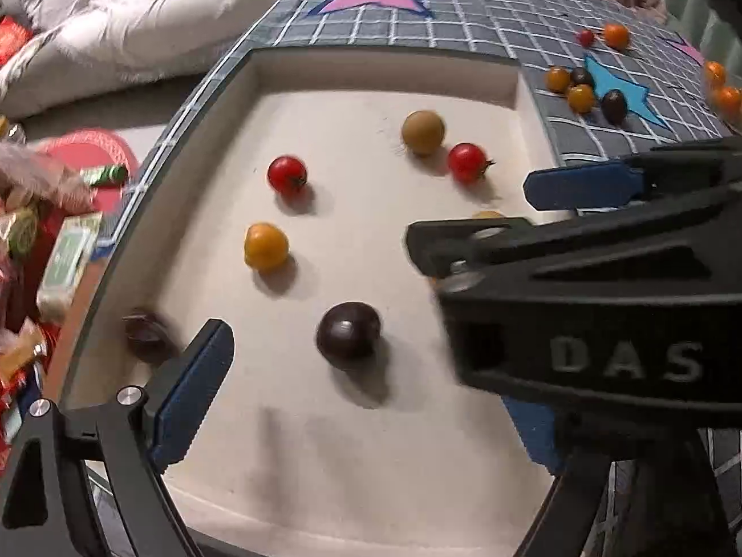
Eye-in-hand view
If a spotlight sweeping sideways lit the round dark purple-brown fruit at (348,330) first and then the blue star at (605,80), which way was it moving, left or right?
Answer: right
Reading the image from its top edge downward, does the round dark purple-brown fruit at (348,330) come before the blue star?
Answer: no
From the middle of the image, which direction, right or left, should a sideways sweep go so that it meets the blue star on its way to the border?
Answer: right
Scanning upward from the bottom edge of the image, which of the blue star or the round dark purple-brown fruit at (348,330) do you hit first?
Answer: the round dark purple-brown fruit
